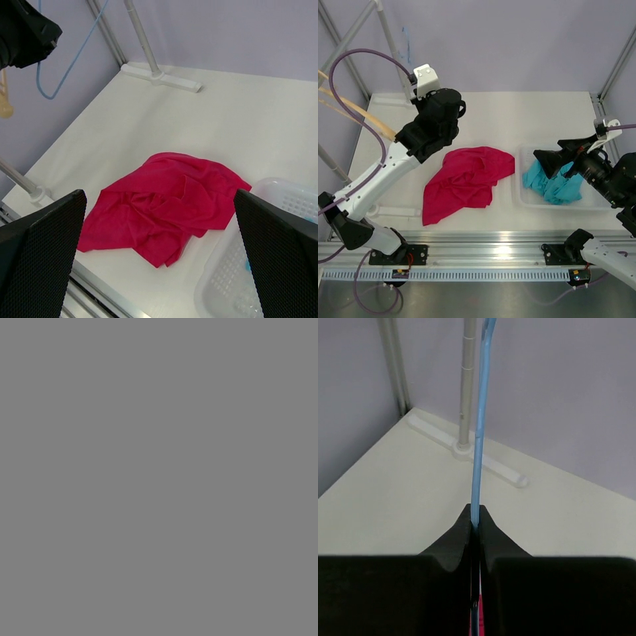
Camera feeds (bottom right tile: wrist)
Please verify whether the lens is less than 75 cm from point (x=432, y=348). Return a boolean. true
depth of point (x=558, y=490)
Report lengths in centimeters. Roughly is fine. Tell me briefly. The depth of point (x=558, y=490) is 64 cm.
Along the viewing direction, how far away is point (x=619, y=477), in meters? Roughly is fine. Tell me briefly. Point (x=619, y=477) is at a depth of 0.61 m.
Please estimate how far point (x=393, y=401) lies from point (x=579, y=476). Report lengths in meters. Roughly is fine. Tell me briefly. A straight line from point (x=393, y=401) to point (x=579, y=476) would be 0.55 m long.
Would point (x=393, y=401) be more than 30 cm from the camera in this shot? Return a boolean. true
